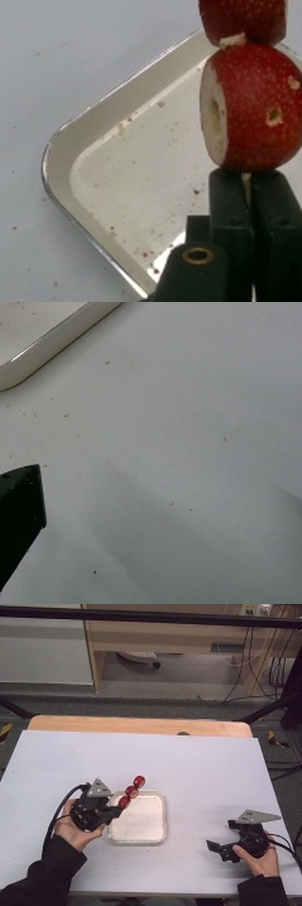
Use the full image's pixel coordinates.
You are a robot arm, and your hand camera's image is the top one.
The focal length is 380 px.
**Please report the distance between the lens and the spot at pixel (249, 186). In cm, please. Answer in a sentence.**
From the lens, the spot at pixel (249, 186) is about 9 cm away.

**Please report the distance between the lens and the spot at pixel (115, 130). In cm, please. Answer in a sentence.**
From the lens, the spot at pixel (115, 130) is about 21 cm away.

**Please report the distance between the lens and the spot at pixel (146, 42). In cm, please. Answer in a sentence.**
From the lens, the spot at pixel (146, 42) is about 24 cm away.

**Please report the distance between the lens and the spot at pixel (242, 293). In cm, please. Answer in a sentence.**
From the lens, the spot at pixel (242, 293) is about 7 cm away.

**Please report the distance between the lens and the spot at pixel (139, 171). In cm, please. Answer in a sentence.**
From the lens, the spot at pixel (139, 171) is about 20 cm away.

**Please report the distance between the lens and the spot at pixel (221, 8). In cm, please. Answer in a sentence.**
From the lens, the spot at pixel (221, 8) is about 9 cm away.

